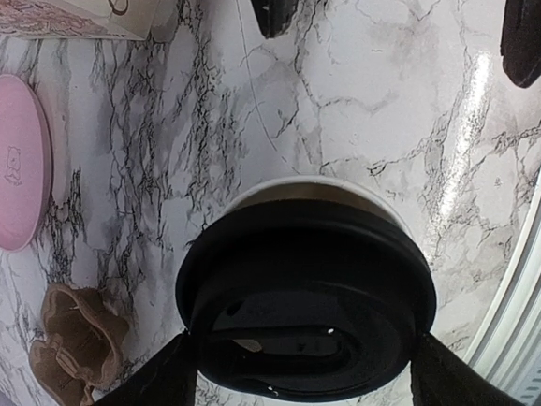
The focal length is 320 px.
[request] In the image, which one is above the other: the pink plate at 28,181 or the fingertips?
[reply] the pink plate at 28,181
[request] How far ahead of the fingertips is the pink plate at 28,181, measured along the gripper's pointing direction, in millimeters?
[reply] 172
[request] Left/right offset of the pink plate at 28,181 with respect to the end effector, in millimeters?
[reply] 296 left
